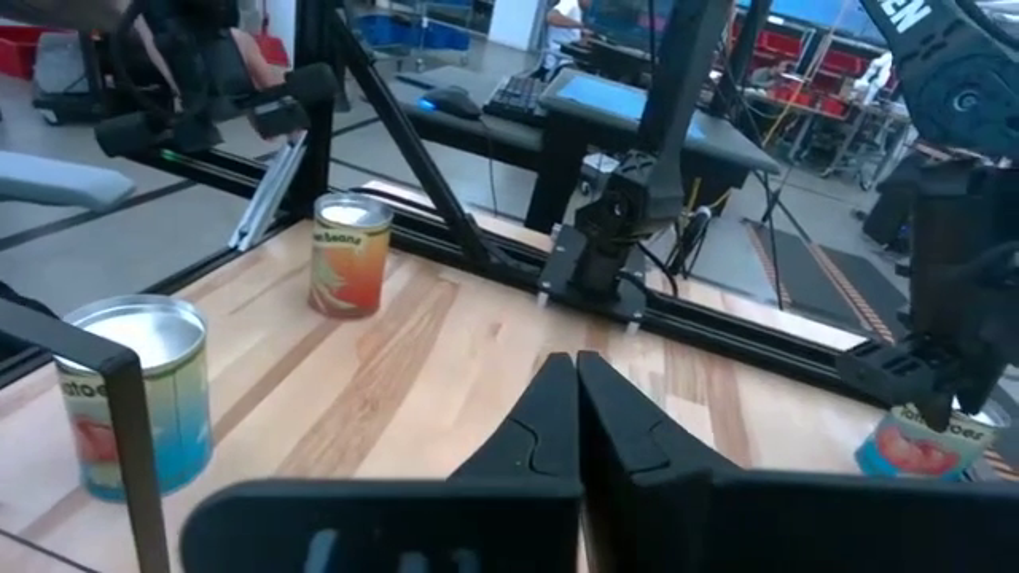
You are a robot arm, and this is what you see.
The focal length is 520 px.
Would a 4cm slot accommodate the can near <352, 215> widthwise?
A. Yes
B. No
B
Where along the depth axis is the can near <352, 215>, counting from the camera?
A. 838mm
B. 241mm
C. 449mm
C
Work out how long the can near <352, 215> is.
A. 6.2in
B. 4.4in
B
